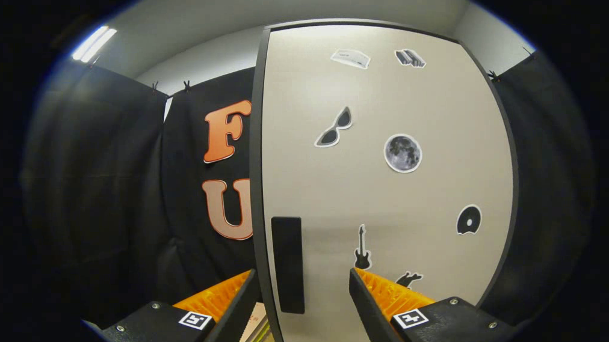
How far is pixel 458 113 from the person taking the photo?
174mm

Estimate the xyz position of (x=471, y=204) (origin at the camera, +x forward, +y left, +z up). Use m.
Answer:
(0.162, -0.190, -0.036)

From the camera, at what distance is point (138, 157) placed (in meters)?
0.792

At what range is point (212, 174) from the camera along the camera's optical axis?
875 mm

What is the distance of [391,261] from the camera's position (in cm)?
17.8

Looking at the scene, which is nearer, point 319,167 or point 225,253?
point 319,167

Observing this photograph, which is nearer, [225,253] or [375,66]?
[375,66]

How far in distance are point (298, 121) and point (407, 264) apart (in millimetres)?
221

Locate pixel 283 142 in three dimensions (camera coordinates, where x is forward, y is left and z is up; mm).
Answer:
(218, 23, 37)

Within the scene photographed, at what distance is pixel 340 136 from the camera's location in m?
0.204

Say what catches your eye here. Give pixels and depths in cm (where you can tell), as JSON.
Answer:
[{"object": "round gray moon", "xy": [402, 153], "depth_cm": 18.8}, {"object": "small black guitar", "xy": [361, 247], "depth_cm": 18.7}, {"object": "handle", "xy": [287, 265], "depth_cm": 20.2}, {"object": "shoe cabinet", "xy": [386, 207], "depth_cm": 18.7}, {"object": "disc", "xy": [469, 220]}]

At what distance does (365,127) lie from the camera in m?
0.199

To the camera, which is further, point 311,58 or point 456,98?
point 311,58

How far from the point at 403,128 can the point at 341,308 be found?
0.253 m

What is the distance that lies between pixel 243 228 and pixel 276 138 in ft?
2.356

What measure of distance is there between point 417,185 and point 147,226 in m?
1.138

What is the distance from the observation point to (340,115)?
8.11 inches

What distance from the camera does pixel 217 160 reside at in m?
0.875
